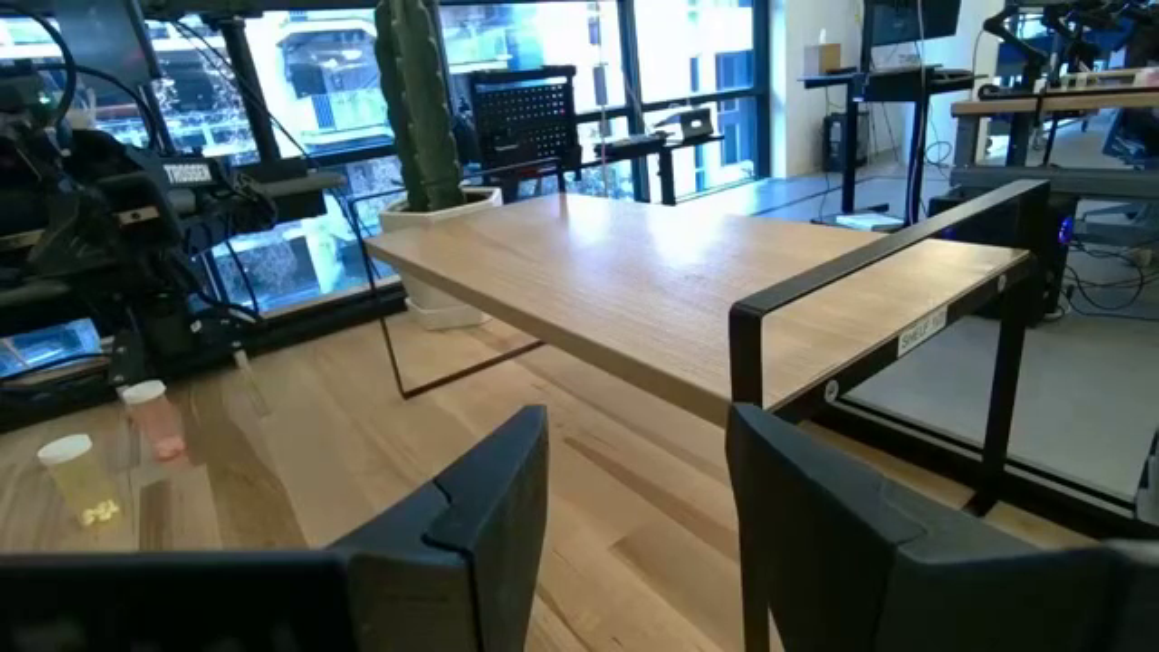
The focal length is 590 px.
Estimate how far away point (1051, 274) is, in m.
2.338
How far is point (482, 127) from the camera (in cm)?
232.7
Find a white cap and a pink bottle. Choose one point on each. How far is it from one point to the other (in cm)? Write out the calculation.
White cap: at (69, 446), depth ~ 38.6 cm
Pink bottle: at (154, 417), depth ~ 46.6 cm
Gap across the image ~ 0.8 cm
Depth gap = 46.6 - 38.6 = 8.0 cm
Total distance = sqrt(gap across the image**2 + depth gap**2) = sqrt(0.8**2 + 8.0**2) = 8.0 cm
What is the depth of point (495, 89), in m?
2.326
